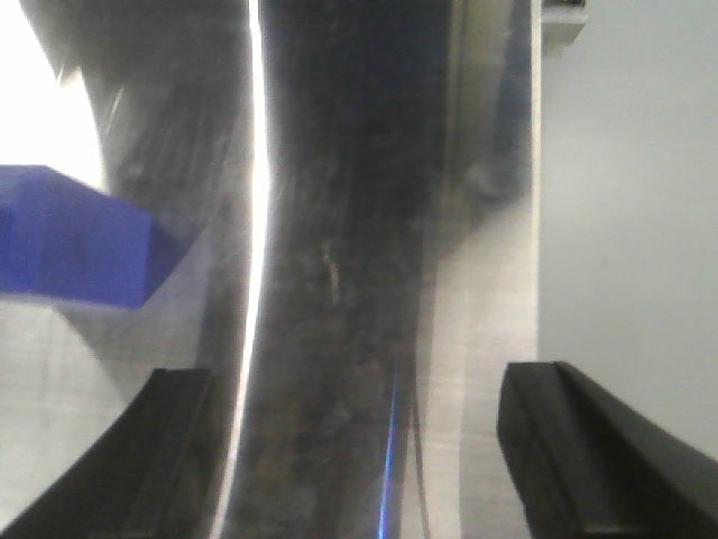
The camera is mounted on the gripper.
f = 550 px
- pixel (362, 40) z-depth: 26.7 cm
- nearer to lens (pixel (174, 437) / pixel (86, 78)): pixel (174, 437)
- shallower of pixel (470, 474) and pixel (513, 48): pixel (470, 474)
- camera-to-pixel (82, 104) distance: 27.7 cm
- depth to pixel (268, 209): 25.3 cm
